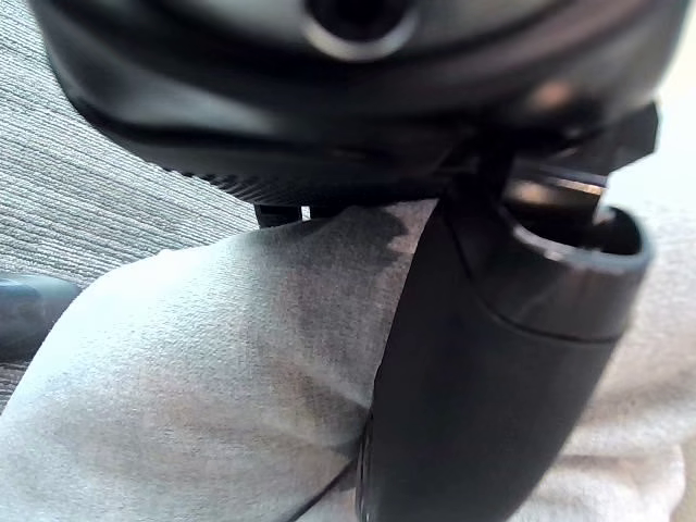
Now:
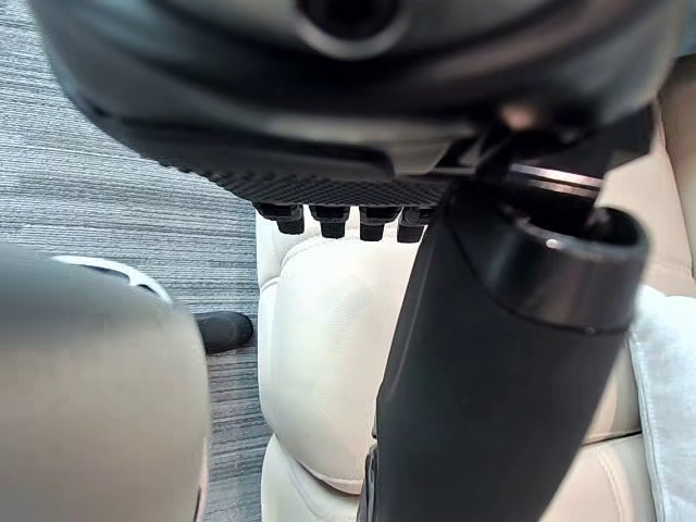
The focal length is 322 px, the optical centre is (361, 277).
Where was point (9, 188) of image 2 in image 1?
out of view
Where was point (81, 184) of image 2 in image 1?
hidden
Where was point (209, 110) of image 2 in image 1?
on the gripper
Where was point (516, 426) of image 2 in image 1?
on the gripper
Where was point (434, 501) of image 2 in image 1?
on the gripper
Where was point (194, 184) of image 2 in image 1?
hidden
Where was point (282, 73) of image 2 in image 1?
on the gripper
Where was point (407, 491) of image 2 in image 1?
on the gripper
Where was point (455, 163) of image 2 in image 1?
on the gripper
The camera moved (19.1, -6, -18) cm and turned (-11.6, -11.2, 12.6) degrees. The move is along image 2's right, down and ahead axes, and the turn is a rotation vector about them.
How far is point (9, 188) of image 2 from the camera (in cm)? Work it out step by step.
Match in image 1: out of view, so can't triangulate
Depth ≈ 48.0 cm
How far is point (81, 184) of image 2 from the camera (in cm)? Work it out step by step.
Match in image 1: hidden, so can't triangulate
Depth ≈ 51.7 cm
